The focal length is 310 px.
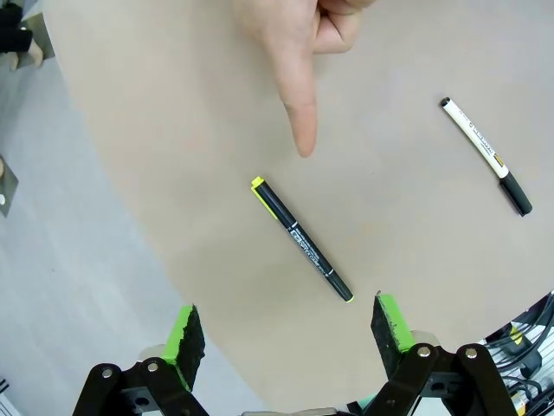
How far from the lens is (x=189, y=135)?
24.5 cm

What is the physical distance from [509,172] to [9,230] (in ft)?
6.807

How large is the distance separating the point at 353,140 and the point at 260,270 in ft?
0.445

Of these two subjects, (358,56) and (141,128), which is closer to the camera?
(358,56)

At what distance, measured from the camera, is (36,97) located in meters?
1.117

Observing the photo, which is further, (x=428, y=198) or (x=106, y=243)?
(x=106, y=243)

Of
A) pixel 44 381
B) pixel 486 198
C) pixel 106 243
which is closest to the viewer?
pixel 486 198

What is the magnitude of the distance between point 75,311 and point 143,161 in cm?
161.4

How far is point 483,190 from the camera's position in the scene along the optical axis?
0.238 m

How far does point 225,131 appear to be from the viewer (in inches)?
9.55

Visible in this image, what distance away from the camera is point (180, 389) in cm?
8.5

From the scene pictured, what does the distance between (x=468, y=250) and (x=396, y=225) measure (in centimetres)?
8.0

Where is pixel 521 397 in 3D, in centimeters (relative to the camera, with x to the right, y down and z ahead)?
(48.5, 35.4, 41.9)

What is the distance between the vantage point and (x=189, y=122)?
24.2 centimetres

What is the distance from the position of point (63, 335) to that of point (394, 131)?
2.007 meters

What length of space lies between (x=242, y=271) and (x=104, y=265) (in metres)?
1.314

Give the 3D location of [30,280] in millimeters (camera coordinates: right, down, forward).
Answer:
(-1455, 342, 1381)

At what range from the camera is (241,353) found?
0.298m

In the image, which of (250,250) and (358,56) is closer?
(358,56)

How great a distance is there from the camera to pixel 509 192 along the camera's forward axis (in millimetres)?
231

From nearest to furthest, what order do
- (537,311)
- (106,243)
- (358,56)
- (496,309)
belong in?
(358,56), (496,309), (537,311), (106,243)

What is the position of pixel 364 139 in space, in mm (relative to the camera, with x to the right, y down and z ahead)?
(67, -65, 237)

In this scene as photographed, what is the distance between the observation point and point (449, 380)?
0.296 ft
